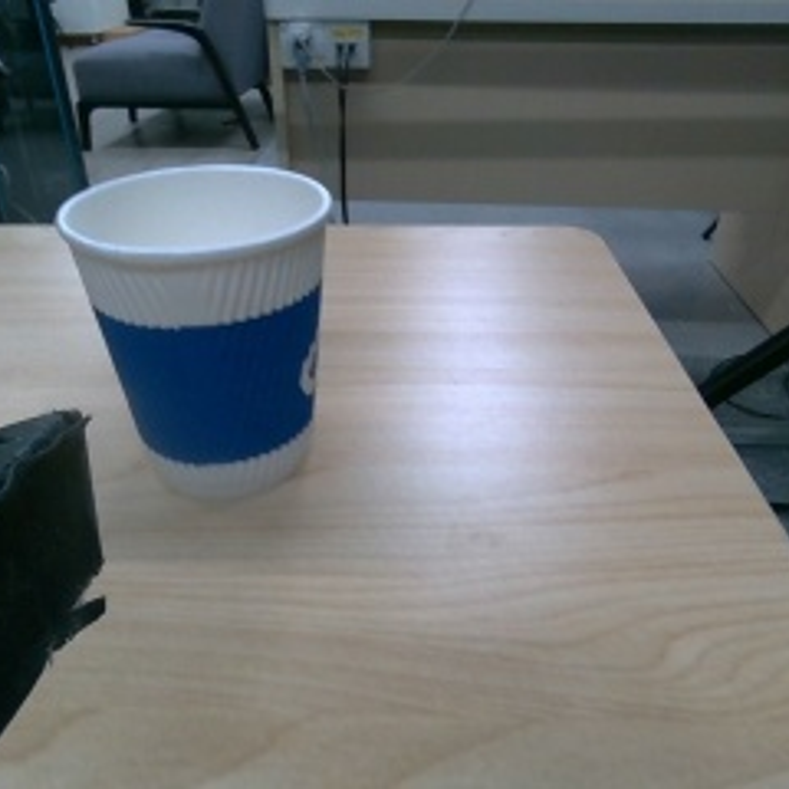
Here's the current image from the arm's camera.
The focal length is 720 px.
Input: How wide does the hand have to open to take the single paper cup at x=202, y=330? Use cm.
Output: 6.3cm.
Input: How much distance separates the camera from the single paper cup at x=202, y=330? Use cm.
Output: 19.5cm.
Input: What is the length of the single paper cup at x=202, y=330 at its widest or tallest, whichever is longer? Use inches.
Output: 4.3in.
